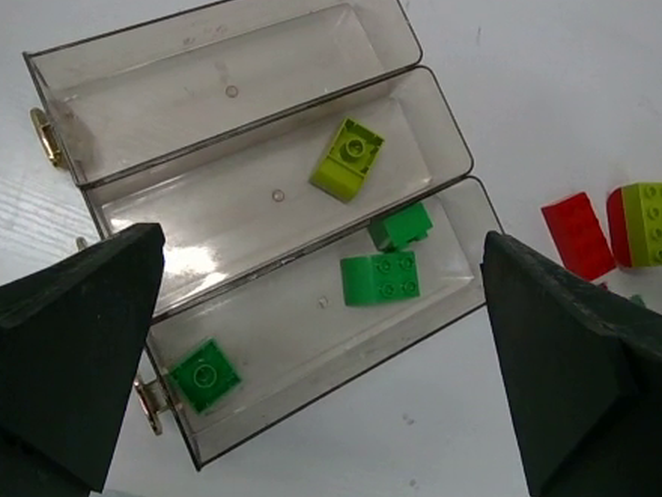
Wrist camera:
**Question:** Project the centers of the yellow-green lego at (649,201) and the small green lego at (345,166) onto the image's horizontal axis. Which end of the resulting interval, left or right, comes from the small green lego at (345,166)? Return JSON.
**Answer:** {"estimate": "left"}

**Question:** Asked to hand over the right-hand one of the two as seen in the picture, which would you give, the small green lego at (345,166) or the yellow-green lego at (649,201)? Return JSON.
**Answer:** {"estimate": "the yellow-green lego"}

